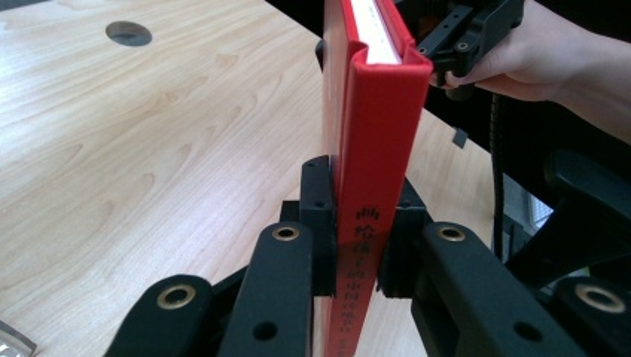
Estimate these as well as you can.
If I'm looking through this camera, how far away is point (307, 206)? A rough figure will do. Estimated at 8 cm.
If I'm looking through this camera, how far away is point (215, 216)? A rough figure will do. Estimated at 29 cm.
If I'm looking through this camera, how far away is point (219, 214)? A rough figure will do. Estimated at 29 cm.
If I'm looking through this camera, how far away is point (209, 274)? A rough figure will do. Estimated at 26 cm.
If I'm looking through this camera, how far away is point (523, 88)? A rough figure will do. Estimated at 28 cm.
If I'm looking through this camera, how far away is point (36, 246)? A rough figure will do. Estimated at 23 cm.
